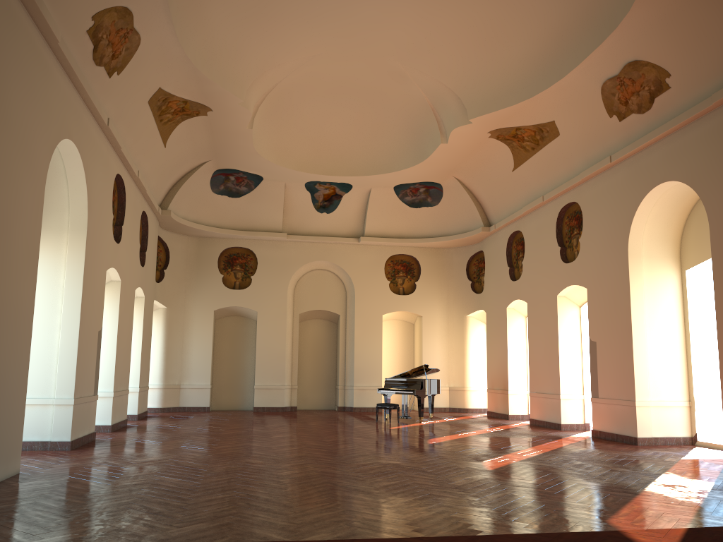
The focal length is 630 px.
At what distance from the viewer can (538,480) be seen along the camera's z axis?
7.48m

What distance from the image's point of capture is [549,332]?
14.7 m

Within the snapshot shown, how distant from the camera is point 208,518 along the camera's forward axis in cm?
537

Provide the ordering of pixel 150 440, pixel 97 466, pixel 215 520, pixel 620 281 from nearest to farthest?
pixel 215 520 → pixel 97 466 → pixel 150 440 → pixel 620 281

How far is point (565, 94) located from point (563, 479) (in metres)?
7.83

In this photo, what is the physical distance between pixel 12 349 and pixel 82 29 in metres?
4.52

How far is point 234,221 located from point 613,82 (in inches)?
461

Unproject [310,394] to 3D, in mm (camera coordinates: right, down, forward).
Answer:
(-1658, 3811, 20282)

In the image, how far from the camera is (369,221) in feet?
65.1

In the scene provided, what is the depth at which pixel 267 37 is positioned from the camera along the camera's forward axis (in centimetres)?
1260

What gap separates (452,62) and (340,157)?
529 centimetres

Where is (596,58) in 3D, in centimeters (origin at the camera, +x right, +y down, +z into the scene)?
(415, -386, 1103)

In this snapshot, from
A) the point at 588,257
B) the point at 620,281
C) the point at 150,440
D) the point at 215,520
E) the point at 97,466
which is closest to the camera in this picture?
the point at 215,520

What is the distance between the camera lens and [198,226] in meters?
18.3

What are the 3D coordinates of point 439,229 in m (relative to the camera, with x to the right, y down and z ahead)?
(2.47, -1.51, 19.82)

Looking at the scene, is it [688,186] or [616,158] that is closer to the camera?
[688,186]

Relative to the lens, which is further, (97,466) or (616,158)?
(616,158)

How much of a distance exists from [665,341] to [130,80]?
10.7m

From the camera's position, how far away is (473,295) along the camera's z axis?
1990cm

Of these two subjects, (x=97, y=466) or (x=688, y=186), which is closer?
(x=97, y=466)

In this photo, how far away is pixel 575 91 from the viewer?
12065mm

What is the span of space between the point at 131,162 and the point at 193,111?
1.79m

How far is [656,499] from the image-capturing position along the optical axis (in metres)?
6.43
